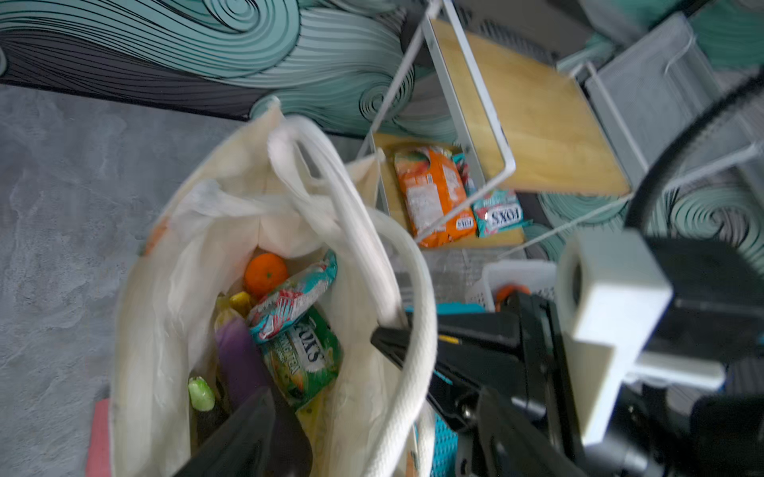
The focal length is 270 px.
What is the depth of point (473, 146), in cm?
24.9
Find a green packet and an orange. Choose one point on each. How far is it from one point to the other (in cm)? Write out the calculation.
Green packet: pixel (303, 353), depth ≈ 32.6 cm
Orange: pixel (266, 274), depth ≈ 39.5 cm
Gap in the image plane ≈ 11.1 cm
Depth gap = 39.5 − 32.6 = 6.9 cm
Straight-line distance = √(gap in the image plane² + depth gap²) = √(11.1² + 6.9²) = 13.1 cm
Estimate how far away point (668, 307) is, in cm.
8.1
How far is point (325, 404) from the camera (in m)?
0.314
